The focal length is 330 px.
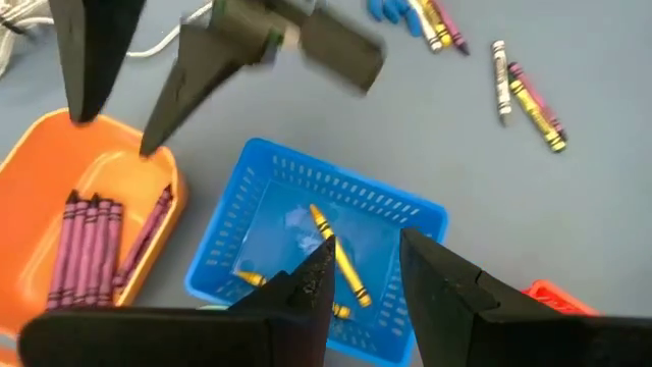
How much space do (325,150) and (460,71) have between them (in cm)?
15.9

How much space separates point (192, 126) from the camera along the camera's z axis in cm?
28.7

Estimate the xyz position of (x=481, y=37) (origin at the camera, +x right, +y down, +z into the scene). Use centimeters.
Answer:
(15.6, -15.3, 33.4)

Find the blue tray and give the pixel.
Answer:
[315, 242]

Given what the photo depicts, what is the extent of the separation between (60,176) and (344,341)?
241 millimetres

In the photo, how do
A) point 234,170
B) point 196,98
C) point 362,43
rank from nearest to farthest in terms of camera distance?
1. point 362,43
2. point 196,98
3. point 234,170

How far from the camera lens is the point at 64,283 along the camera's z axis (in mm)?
242

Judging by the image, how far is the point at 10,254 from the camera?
233mm

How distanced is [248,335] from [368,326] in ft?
0.810

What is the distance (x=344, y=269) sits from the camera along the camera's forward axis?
26.2cm

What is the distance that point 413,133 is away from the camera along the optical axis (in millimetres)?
305

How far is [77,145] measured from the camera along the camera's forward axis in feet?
0.801

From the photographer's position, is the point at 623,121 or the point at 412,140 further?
the point at 623,121

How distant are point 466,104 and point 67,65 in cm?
30.2

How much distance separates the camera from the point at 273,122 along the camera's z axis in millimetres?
295

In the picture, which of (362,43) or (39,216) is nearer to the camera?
(362,43)

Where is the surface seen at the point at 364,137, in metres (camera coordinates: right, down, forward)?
(0.032, -0.045, 0.299)

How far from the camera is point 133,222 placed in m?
0.262
